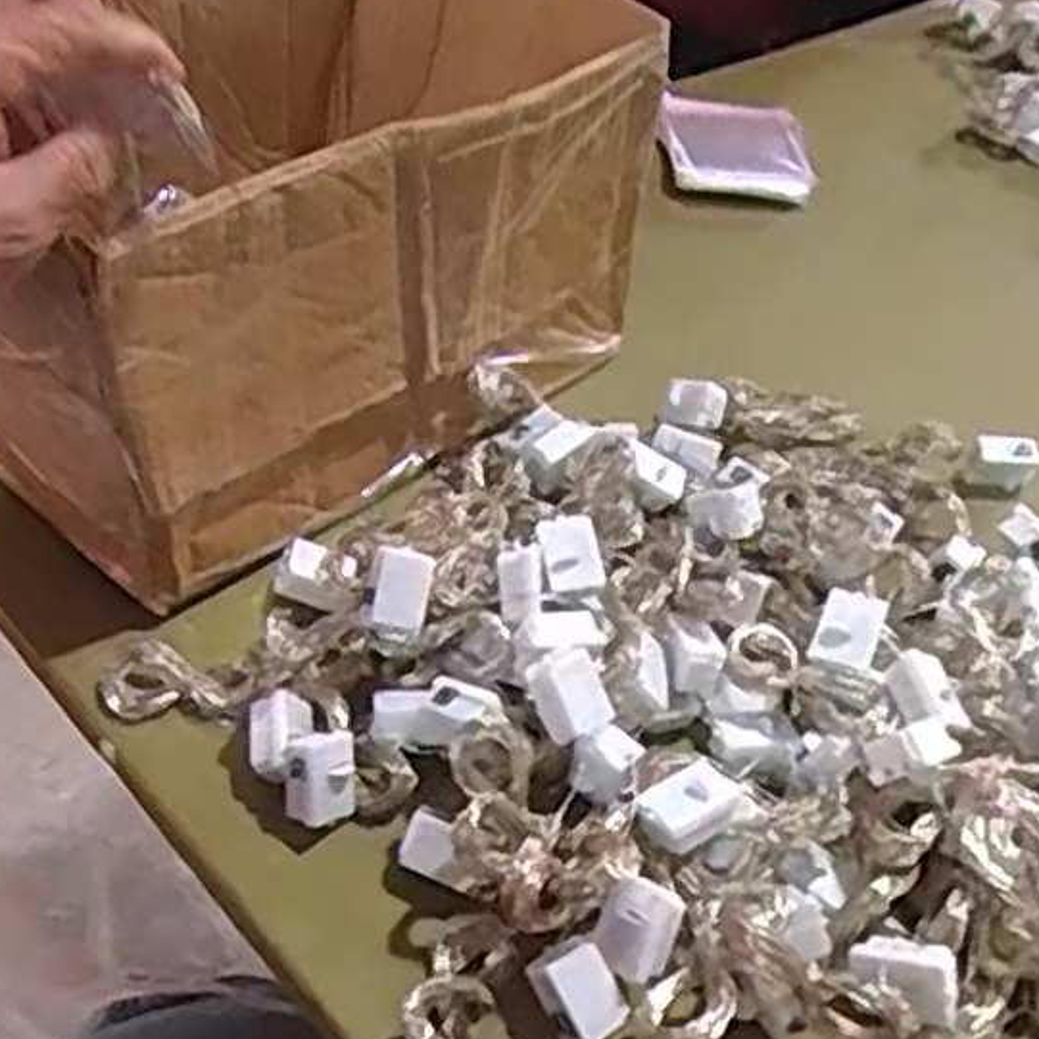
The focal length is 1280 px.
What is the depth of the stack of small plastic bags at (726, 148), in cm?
75.4
